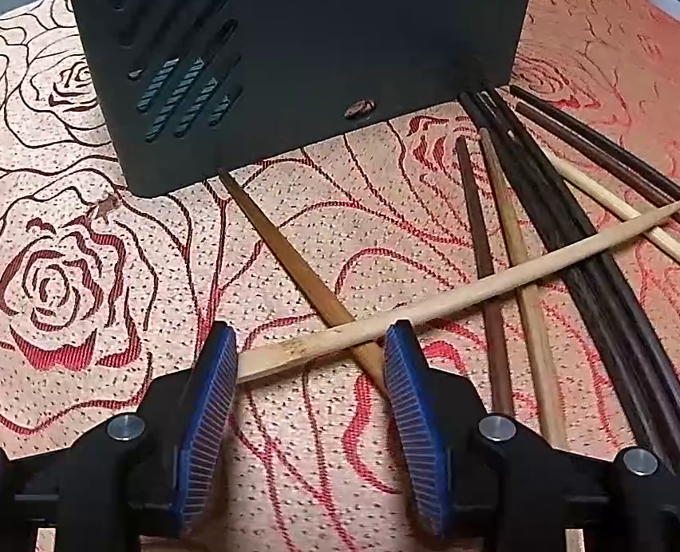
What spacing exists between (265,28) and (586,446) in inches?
6.81

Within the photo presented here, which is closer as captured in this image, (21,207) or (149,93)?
(149,93)

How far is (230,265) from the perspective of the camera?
0.548 feet

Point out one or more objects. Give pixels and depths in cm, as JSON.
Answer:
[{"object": "pale chopstick", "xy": [467, 296], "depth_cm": 15.8}, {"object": "dark holder", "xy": [308, 5], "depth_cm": 15.4}, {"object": "desk", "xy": [3, 292], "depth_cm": 15.3}]

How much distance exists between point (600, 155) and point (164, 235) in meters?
0.201

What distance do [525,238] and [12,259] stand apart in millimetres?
200

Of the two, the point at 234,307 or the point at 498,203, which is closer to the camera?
the point at 234,307

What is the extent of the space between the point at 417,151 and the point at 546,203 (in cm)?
6.0

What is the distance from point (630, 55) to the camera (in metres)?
0.289

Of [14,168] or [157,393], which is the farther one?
[14,168]

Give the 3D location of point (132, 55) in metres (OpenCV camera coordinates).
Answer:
(-0.067, -0.070, 0.137)

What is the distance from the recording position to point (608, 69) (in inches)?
10.67

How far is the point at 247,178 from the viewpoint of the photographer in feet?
0.637

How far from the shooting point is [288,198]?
0.188 meters

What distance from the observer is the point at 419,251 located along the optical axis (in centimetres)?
17.5

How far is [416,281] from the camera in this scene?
0.547ft

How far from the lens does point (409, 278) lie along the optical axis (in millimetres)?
168

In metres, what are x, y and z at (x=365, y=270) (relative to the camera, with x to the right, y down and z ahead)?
(0.009, -0.002, 0.169)
